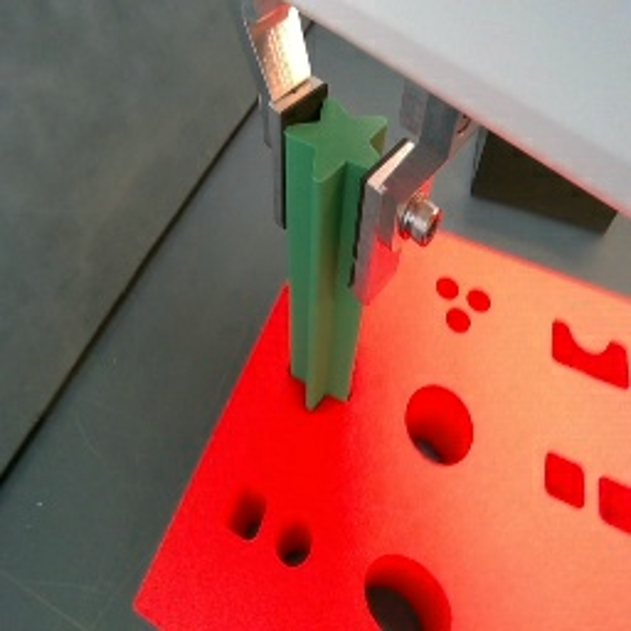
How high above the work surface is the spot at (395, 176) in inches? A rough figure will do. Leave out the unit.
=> 7
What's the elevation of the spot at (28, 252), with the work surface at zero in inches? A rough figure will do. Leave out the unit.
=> 2
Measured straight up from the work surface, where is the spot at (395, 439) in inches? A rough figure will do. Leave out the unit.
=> 2
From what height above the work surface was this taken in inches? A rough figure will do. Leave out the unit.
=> 9
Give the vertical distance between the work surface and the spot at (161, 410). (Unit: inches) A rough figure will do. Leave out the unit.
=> 0
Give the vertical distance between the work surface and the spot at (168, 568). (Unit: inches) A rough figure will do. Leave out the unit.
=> 2
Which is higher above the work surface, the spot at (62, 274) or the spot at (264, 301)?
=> spot at (62, 274)
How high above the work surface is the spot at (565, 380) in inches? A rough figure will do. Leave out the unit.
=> 2
